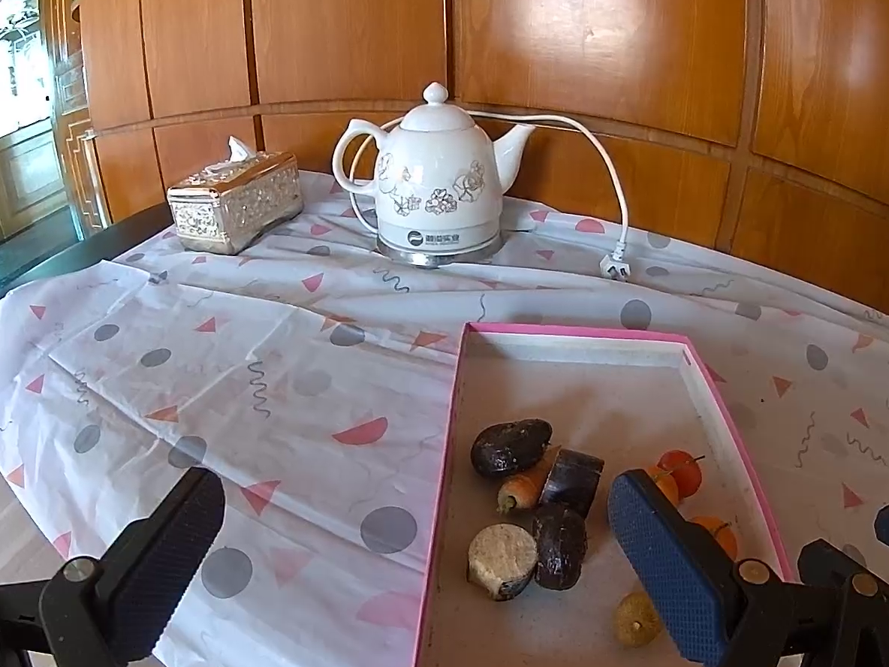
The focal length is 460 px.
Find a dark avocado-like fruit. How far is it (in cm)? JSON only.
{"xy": [510, 447], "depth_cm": 24.1}
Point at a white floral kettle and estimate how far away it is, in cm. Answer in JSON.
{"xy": [438, 180], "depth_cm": 46.1}
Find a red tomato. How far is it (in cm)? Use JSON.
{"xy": [680, 471], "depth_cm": 22.6}
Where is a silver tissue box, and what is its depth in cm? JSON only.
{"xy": [236, 203], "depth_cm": 54.8}
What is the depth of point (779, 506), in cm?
22.1
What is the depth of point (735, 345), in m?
0.370
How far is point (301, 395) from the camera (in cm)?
33.7
